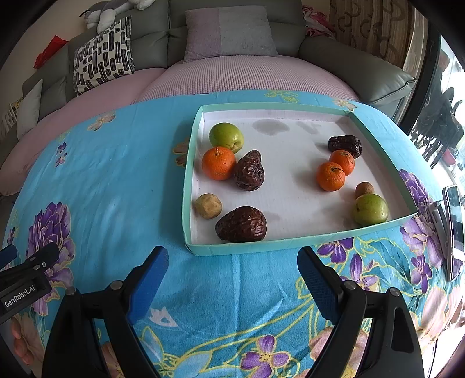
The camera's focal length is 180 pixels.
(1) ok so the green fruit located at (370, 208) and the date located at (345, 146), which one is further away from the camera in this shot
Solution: date
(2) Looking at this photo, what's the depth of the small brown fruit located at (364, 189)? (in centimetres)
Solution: 17.1
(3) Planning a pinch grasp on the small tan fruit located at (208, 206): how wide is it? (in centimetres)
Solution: 2.5
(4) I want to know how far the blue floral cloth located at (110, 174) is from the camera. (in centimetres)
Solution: 22.5
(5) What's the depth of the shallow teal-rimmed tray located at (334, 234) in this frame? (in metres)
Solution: 0.137
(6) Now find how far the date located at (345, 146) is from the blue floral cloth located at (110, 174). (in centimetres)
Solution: 35.0
